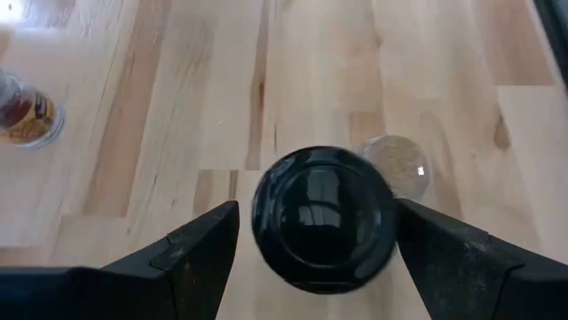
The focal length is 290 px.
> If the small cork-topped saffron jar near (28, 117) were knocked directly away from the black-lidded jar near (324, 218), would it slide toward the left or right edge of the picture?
left
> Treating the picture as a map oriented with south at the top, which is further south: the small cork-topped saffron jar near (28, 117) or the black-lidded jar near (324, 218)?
the small cork-topped saffron jar
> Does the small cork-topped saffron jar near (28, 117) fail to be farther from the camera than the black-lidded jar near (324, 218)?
no
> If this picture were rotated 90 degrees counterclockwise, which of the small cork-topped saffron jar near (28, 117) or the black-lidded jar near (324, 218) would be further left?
the small cork-topped saffron jar
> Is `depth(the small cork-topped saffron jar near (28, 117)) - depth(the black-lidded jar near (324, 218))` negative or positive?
positive
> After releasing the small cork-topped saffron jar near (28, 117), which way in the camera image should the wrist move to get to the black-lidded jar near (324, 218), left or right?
right
